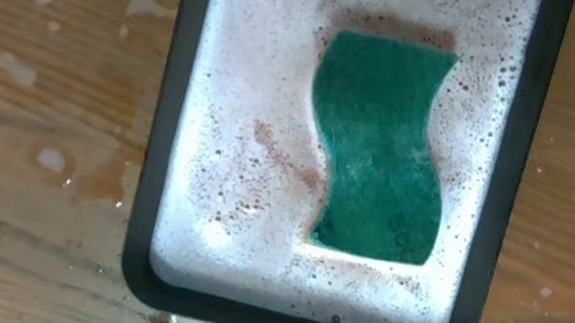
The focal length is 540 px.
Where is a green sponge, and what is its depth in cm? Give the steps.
Pixel: (379, 149)
Edge pixels: (366, 256), (387, 40)
Size in the image = sqrt((387 - 366)^2 + (256 - 40)^2) = 217 px
Actual size ≈ 11.1 cm
Distance = focal length * actual size / size in the image = 540 * 11.1 / 217 = 27.6 cm
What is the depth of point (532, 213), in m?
0.314
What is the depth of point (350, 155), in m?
0.278
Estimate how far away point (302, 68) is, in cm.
29.0
